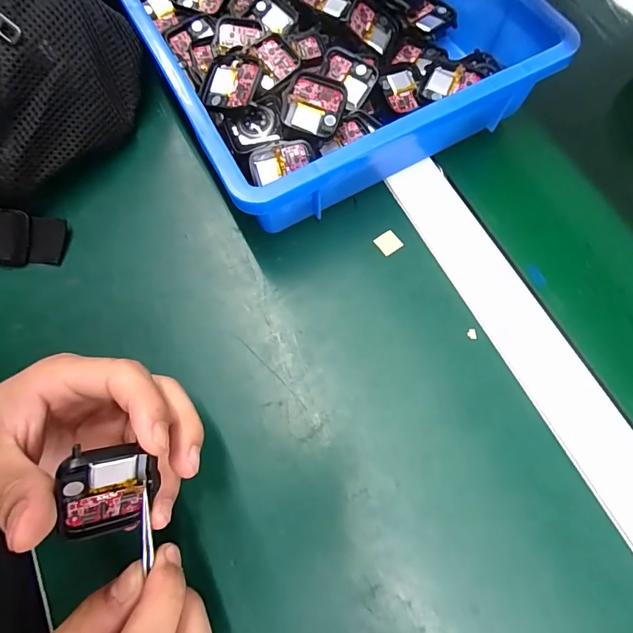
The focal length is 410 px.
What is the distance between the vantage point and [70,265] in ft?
0.95

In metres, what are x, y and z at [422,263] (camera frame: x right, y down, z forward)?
(0.074, -0.037, 0.286)

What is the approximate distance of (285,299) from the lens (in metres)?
0.28

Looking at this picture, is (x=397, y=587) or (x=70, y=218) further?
(x=70, y=218)

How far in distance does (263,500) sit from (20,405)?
0.13 metres

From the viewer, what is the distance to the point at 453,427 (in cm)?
24.8

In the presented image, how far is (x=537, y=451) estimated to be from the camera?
0.24 metres

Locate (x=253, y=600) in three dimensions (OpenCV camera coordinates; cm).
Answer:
(-3.4, 15.4, 22.2)

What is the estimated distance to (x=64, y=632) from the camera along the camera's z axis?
0.564 feet

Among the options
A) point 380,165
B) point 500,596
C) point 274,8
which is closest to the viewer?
point 500,596

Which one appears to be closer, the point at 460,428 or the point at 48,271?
the point at 460,428

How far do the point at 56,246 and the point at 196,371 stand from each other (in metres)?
0.14

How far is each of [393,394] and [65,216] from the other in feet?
0.86

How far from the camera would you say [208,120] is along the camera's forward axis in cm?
24.8

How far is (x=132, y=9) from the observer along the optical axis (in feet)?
0.92

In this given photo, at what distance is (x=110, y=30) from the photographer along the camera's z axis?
293 mm

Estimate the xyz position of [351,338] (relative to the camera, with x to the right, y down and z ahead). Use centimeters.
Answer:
(2.3, 1.4, 27.0)

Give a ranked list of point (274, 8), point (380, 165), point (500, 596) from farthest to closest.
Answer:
point (274, 8)
point (380, 165)
point (500, 596)

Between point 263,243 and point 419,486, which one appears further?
point 263,243

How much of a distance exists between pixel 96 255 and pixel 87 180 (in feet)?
0.19

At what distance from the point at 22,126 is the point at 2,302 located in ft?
0.39

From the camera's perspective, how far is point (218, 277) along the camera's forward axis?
0.28m

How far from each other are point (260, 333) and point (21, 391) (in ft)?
0.43
